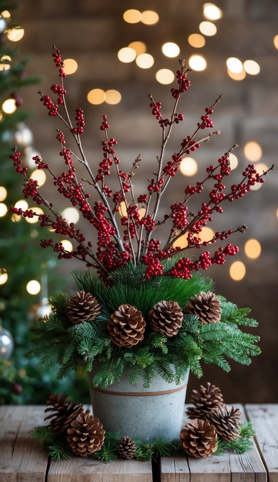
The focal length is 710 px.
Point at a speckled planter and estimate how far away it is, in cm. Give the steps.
Location: (140, 406)
Edge pixels: (92, 403), (183, 410)
Span in the image = sqrt((183 - 92)^2 + (410 - 403)^2) = 91 px
Real span: about 15.2 cm
Distance = focal length * real span / span in the image = 710 * 15.2 / 91 = 118.6 cm
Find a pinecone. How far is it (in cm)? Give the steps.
Location: (126, 326)
Edge pixels: (125, 347), (128, 304)
Span in the image = sqrt((128 - 125)^2 + (347 - 304)^2) = 43 px
Real span: about 6.8 cm
Distance = focal length * real span / span in the image = 710 * 6.8 / 43 = 112.3 cm
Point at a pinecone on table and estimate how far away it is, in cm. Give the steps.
Location: (85, 435)
Edge pixels: (82, 456), (88, 410)
Span in the image = sqrt((88 - 82)^2 + (456 - 410)^2) = 46 px
Real span: about 7.5 cm
Distance = focal length * real span / span in the image = 710 * 7.5 / 46 = 115.8 cm
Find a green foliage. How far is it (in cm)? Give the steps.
Location: (154, 344)
Edge pixels: (32, 332), (258, 338)
Span in the image = sqrt((258 - 32)^2 + (338 - 332)^2) = 226 px
Real span: about 36.9 cm
Distance = focal length * real span / span in the image = 710 * 36.9 / 226 = 115.9 cm
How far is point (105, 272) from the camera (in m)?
1.218
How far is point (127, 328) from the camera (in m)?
1.098
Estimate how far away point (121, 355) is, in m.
1.128
